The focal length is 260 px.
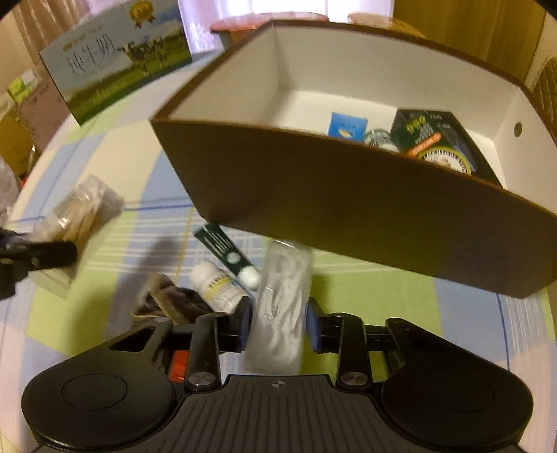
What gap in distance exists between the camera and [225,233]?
22.6cm

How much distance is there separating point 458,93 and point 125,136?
0.480 metres

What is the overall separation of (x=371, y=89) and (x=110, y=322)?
16.00 inches

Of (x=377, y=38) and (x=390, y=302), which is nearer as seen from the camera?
(x=390, y=302)

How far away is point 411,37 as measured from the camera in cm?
20.3

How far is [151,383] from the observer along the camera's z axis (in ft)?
0.169

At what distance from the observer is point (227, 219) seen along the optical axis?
0.222 metres

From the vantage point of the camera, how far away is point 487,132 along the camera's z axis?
0.259m

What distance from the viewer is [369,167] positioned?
0.118 metres

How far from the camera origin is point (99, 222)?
150 millimetres

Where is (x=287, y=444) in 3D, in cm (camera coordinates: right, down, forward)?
(0.2, 3.8, 3.8)

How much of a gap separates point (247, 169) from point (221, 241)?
85 millimetres

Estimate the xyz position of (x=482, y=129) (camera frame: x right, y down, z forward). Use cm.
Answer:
(29.2, -16.0, 26.0)

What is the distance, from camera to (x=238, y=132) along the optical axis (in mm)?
126

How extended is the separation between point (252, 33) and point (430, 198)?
0.823 ft

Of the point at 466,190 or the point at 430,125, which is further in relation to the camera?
the point at 430,125

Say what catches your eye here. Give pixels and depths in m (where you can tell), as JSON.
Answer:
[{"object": "clear plastic swab case", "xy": [280, 314]}, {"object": "brown cardboard box", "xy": [348, 195], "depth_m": 0.143}]

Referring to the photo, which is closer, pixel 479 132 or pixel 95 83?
pixel 479 132
